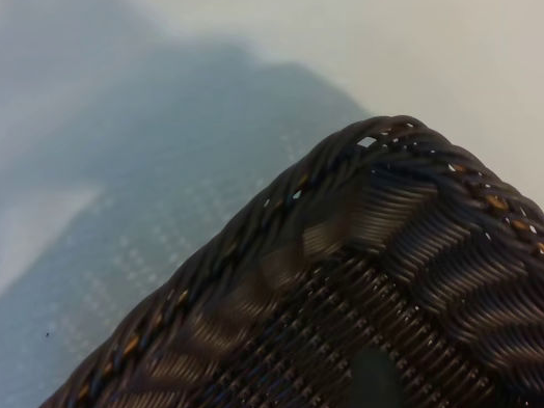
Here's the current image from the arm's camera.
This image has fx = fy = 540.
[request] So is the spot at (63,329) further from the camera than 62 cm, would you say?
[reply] No.
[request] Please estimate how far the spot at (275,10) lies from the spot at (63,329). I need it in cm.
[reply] 18.2 cm.
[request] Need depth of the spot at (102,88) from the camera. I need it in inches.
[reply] 10.3 in.
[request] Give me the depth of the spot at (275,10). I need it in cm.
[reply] 26.5 cm.
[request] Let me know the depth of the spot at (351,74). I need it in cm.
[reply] 26.4 cm.
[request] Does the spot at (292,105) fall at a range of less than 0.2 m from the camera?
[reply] No.
